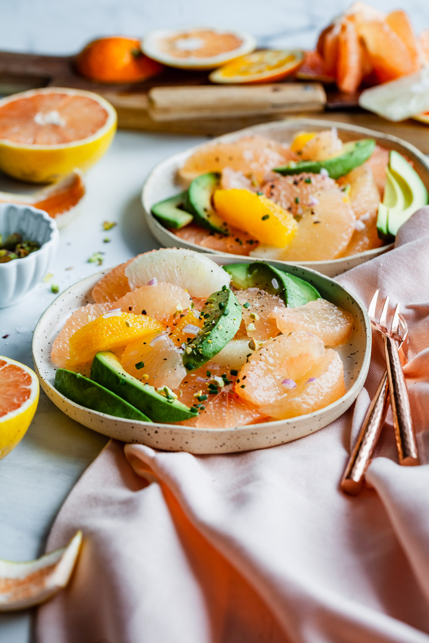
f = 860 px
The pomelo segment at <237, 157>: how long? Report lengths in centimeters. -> about 11 cm
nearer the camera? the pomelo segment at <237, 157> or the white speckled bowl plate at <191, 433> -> the white speckled bowl plate
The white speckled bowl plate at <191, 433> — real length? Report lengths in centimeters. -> about 20 cm
